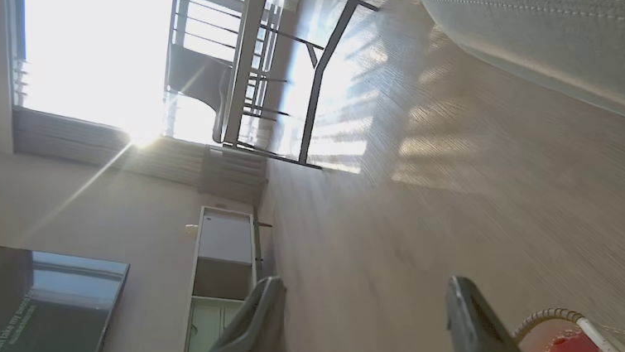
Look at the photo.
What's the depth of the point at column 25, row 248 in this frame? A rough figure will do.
about 3.0 m
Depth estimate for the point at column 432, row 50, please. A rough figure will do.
about 1.1 m
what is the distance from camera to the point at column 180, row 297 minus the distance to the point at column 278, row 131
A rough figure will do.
about -0.5 m
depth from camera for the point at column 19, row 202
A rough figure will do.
about 3.4 m
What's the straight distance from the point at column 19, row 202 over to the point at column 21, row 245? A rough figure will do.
about 0.6 m
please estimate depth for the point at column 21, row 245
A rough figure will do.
about 3.0 m
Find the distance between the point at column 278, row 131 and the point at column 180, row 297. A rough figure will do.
about 1.4 m
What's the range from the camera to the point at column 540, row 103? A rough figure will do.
about 0.7 m
